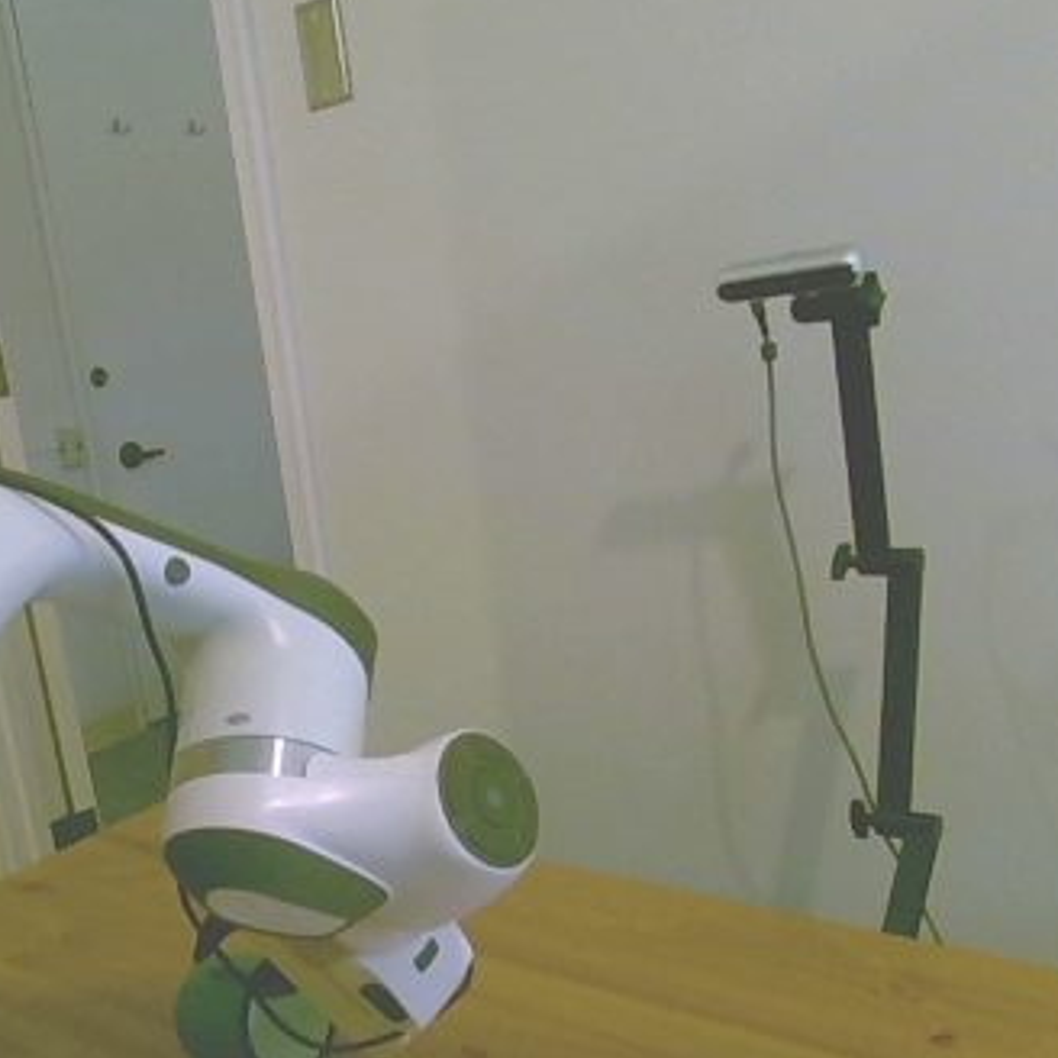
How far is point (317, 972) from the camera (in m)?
0.77
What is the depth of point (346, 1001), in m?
0.77
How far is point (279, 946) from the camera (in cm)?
77.7
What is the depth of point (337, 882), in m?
0.60
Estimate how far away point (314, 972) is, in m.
0.77
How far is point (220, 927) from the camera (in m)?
0.82
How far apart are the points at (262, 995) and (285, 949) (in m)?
0.08
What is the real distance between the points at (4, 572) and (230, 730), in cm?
14.3
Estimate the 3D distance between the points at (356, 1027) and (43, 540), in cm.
38.8
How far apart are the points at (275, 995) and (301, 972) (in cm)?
6.2
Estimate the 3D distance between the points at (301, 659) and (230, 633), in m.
0.04
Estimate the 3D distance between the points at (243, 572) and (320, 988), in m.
0.29
